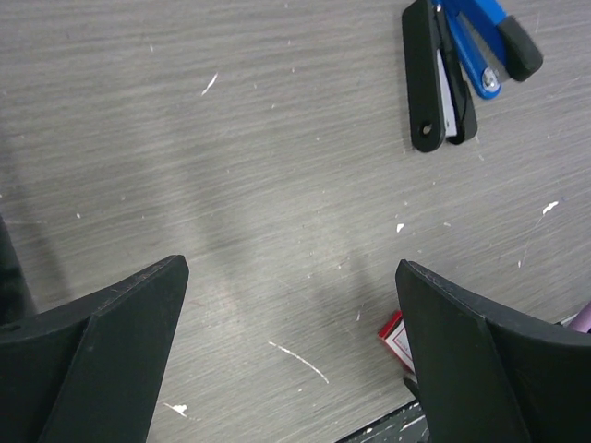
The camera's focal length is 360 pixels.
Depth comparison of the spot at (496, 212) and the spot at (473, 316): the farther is the spot at (496, 212).
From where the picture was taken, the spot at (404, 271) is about five inches away.
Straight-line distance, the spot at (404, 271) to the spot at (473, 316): two inches.
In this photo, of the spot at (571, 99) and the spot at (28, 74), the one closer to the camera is the spot at (28, 74).
